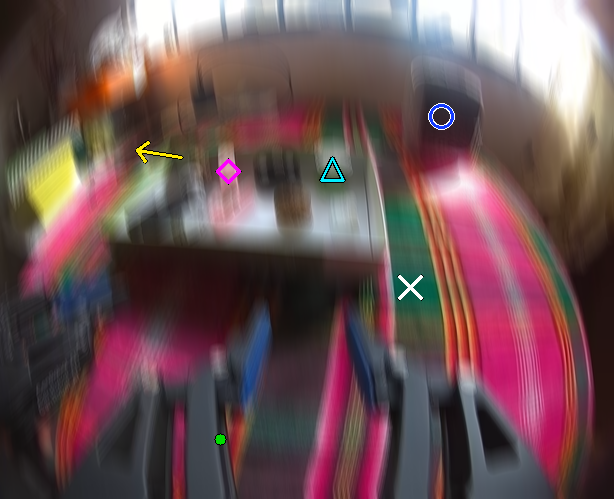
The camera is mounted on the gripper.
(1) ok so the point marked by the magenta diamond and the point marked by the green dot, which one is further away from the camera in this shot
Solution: point marked by the magenta diamond
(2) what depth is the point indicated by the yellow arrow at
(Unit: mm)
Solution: 334
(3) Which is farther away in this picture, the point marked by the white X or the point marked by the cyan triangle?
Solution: point marked by the cyan triangle
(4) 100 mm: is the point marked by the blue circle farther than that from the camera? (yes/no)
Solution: Yes.
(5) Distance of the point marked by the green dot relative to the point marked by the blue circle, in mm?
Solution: 342
